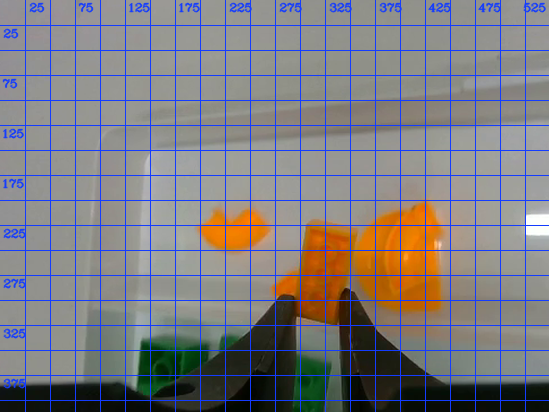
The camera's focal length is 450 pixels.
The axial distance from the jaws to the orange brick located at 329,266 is 0.6 centimetres.
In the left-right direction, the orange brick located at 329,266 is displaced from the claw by 0.4 centimetres right.
